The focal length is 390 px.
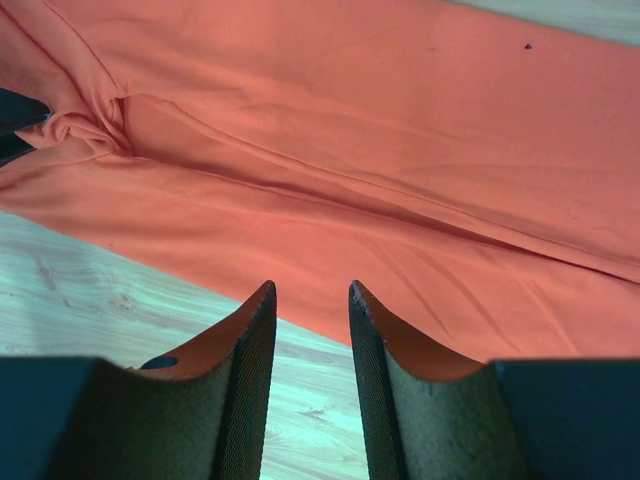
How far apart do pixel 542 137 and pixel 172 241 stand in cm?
25.1

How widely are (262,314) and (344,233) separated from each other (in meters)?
0.15

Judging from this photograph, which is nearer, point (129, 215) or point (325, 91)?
point (325, 91)

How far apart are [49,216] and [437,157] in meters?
0.31

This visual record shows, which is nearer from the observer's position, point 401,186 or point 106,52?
point 401,186

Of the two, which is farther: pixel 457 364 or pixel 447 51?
pixel 447 51

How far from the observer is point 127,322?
0.36 meters

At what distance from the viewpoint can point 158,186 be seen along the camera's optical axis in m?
0.26

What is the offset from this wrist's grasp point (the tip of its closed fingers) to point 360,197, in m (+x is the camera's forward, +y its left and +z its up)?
(0.088, -0.029, 0.045)

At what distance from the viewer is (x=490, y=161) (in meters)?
0.21

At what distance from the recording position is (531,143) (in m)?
0.20

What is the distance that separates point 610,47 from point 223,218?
23.4 centimetres

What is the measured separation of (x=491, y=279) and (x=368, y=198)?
0.09 m

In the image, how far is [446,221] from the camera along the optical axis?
226 mm

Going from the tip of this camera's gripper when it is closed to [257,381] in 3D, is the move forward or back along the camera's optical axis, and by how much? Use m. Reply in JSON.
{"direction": "back", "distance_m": 0.054}

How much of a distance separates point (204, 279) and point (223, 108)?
0.433 ft

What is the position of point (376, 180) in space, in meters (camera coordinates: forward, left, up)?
(0.229, -0.036, 0.034)

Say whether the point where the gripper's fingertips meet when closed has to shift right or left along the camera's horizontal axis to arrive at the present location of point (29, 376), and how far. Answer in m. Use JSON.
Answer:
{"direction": "left", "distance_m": 0.024}

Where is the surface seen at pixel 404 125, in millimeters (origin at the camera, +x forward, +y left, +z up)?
(213, -49, 62)

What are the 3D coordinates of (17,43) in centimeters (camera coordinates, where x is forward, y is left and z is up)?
(26.1, 20.3, 13.3)

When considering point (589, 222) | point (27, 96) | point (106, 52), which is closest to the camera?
point (589, 222)

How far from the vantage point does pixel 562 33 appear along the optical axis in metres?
0.18

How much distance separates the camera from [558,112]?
19.1 cm

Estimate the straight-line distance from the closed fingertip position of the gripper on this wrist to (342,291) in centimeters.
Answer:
12.4

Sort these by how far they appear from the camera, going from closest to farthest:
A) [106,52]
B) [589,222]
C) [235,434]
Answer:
[235,434]
[589,222]
[106,52]

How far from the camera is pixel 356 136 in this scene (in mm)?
224

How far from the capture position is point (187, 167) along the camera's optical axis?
0.871 feet
